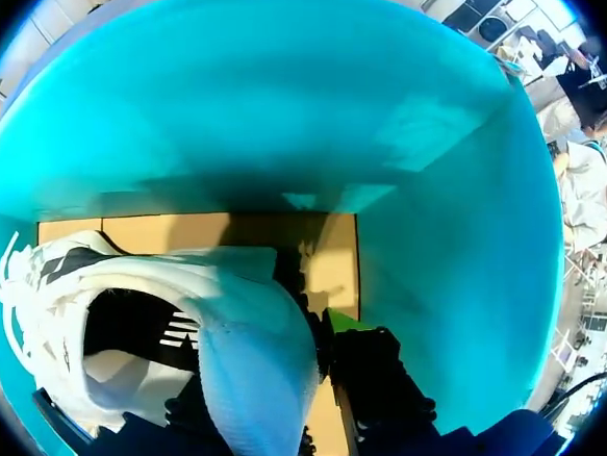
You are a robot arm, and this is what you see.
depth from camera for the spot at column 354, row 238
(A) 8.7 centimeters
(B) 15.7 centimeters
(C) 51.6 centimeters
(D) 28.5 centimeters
(B)
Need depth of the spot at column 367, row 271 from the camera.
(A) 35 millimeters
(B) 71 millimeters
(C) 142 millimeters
(C)
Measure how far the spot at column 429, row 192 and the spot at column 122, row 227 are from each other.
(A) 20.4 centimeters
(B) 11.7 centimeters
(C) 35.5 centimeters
(A)
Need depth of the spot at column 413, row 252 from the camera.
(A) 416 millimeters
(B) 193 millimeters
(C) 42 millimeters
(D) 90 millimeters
(D)
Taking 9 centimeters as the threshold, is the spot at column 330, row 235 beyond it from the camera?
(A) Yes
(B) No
(A)
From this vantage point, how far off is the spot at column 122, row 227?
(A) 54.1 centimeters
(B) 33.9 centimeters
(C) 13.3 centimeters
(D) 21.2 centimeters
(C)
